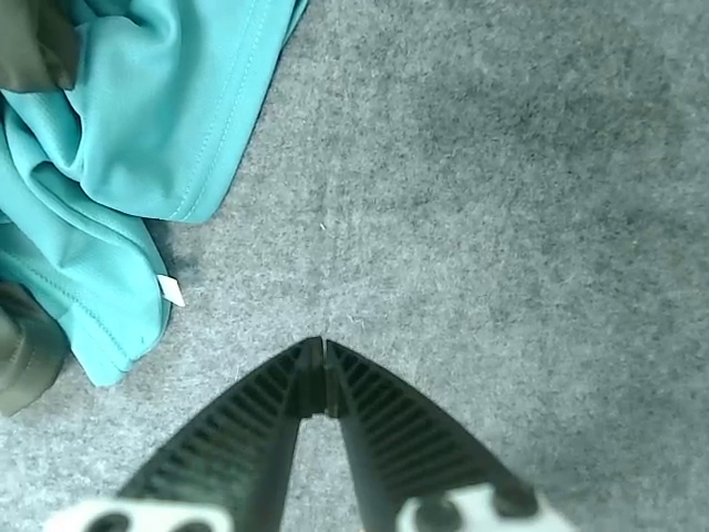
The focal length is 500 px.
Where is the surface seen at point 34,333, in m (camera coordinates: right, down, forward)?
(-0.136, 0.028, 0.214)

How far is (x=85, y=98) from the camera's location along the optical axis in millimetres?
173

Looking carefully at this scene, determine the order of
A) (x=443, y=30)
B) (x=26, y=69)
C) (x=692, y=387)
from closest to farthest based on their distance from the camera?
(x=26, y=69)
(x=443, y=30)
(x=692, y=387)

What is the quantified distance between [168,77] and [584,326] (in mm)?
203

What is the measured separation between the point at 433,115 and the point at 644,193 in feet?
0.31

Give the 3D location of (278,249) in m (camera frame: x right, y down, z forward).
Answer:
(-0.033, -0.008, 0.223)

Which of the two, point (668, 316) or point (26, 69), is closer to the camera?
point (26, 69)

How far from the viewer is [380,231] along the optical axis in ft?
0.72

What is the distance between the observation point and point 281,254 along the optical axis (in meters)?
0.22

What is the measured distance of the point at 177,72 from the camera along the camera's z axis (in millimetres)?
189

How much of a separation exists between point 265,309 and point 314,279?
27 mm

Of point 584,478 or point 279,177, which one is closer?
point 279,177

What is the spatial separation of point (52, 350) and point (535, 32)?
0.795 ft

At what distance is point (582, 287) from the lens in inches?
8.79

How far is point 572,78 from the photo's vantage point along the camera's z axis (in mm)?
202

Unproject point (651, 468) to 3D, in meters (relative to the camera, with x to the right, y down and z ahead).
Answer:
(0.145, 0.097, 0.243)

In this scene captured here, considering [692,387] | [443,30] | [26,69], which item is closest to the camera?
[26,69]

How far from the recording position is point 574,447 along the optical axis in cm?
24.1

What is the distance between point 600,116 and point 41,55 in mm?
203

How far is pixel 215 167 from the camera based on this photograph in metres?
0.21

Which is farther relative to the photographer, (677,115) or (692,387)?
(692,387)

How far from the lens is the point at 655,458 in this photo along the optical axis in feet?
0.79

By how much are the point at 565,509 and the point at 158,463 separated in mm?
229
